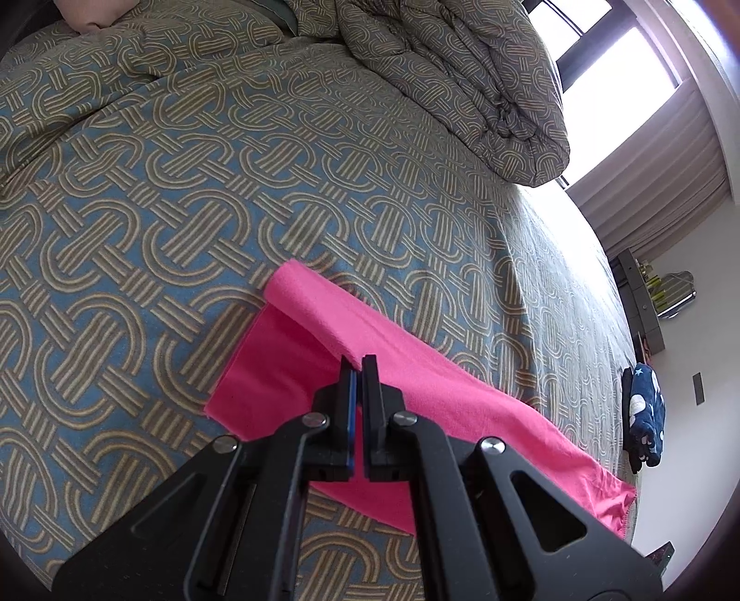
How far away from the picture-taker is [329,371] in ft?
0.523

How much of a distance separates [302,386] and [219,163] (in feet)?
0.641

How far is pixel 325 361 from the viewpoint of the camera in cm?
16.1

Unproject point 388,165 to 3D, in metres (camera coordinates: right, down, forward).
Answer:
(0.037, -0.155, 0.325)

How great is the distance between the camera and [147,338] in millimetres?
130

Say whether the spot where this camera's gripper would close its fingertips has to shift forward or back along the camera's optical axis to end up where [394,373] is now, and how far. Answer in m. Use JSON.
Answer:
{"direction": "forward", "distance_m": 0.031}

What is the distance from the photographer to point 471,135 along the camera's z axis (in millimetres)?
501

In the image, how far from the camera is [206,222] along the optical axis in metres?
0.182

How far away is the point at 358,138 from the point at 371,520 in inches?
15.27

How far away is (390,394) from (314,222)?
0.170 metres

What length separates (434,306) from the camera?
0.834 feet

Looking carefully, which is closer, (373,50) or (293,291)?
(293,291)

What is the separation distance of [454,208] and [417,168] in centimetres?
7.6

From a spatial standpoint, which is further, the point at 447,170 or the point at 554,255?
the point at 554,255

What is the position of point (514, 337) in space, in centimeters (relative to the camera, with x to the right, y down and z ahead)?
(18.6, 5.4, 30.0)

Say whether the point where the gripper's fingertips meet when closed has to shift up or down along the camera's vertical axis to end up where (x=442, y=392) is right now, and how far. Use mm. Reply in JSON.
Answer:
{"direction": "down", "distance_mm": 29}

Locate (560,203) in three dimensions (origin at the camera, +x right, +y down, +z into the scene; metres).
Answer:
(0.791, -0.346, 0.868)

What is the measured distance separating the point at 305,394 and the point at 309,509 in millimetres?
73

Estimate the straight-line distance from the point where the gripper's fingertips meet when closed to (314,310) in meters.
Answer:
0.040

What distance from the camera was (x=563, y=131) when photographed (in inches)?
16.40

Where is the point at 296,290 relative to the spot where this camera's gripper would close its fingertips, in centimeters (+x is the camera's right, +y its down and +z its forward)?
(-3.4, -3.6, 2.7)

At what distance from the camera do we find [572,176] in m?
1.710

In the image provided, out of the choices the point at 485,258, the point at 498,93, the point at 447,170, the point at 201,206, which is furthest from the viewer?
the point at 498,93

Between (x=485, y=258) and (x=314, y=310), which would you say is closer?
(x=314, y=310)

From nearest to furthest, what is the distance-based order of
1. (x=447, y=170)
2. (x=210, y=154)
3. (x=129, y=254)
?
(x=129, y=254) → (x=210, y=154) → (x=447, y=170)

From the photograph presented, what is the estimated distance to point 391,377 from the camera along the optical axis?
0.158m

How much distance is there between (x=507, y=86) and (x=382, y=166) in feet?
1.353
